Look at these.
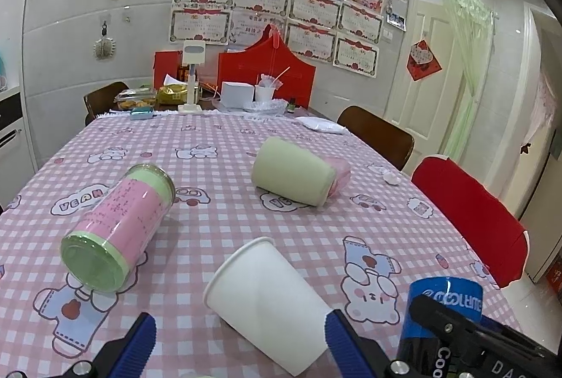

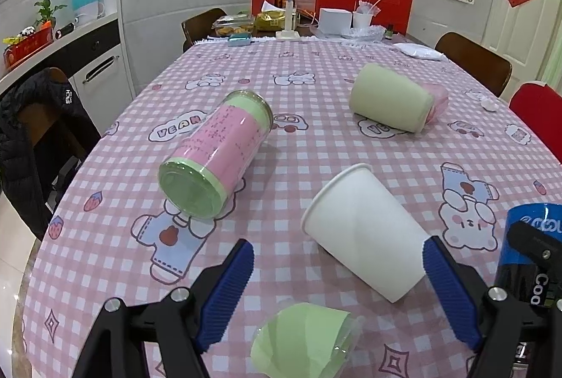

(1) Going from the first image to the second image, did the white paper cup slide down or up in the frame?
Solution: Up.
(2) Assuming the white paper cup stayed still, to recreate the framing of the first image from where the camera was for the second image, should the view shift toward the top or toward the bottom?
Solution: Toward the top.
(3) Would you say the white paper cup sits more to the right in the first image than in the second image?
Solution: No.
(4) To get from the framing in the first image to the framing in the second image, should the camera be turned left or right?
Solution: Left.
